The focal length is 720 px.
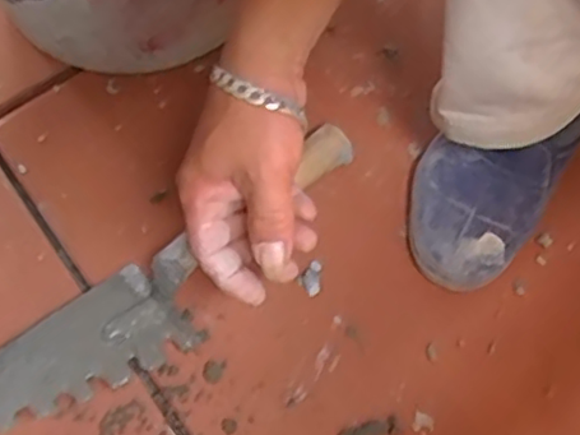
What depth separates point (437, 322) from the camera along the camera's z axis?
21.09 inches

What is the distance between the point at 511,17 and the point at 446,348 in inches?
9.73

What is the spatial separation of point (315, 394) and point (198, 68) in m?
0.299

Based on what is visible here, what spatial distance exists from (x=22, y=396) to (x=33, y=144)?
22.0cm

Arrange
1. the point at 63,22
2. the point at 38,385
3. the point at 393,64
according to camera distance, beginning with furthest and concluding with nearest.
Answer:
the point at 393,64 → the point at 63,22 → the point at 38,385

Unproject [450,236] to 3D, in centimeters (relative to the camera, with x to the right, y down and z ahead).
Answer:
(11.8, 1.4, 52.6)

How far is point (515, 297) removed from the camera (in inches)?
21.32

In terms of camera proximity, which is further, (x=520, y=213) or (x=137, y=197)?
(x=137, y=197)

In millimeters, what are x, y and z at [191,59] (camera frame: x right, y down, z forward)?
(-86, -139, 627)

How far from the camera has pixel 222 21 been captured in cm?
60.8

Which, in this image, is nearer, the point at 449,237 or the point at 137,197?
the point at 449,237

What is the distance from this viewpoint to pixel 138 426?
0.508m

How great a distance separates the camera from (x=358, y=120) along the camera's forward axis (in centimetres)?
60.2

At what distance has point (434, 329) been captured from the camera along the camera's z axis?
0.533 m

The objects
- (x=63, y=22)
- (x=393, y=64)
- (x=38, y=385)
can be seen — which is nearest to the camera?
(x=38, y=385)

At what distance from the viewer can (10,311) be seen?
54.9 centimetres

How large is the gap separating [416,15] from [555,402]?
1.187 ft

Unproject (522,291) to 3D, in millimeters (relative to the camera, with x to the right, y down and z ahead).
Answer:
(175, 55, 542)

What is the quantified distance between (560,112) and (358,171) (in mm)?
168

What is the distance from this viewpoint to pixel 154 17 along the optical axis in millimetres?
563

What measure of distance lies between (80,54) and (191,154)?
0.859ft

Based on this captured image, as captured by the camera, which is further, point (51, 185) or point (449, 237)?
point (51, 185)

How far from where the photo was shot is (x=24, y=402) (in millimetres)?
476
